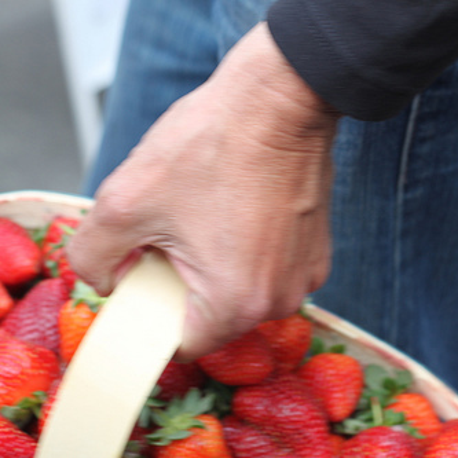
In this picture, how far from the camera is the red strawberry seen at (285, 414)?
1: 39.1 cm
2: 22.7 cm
1: 39.1 cm
